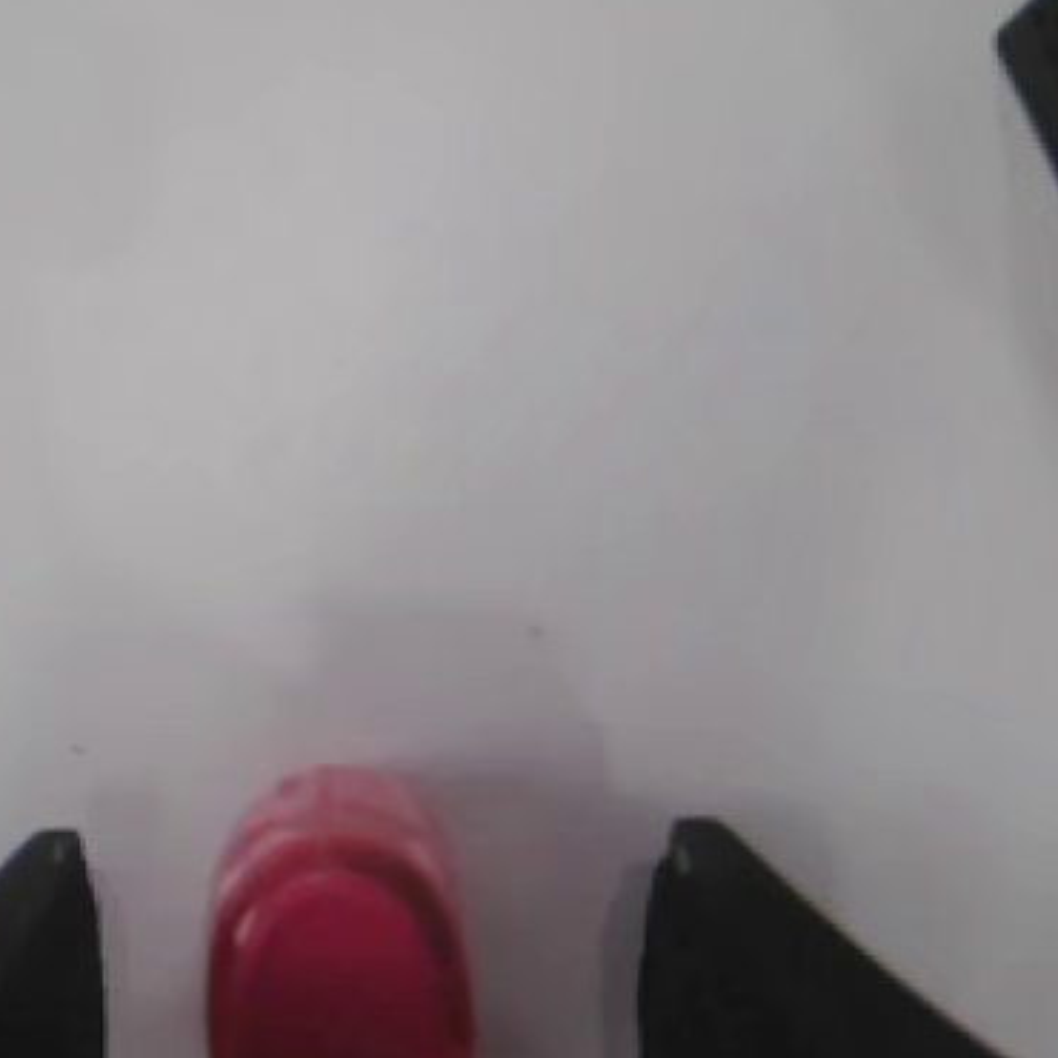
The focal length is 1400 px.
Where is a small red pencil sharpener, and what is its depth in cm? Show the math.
Position in the image: (338, 970)
Endpoints: (210, 1041), (469, 1015)
Size in pixels = √((469 − 210)² + (1041 − 1015)²) = 260 px
Real size ≈ 1.9 cm
Depth = focal length × real size ÷ size in pixels = 1400 × 1.9 ÷ 260 = 10.2 cm
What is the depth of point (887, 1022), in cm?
8.5
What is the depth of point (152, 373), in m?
0.14
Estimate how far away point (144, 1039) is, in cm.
13.5
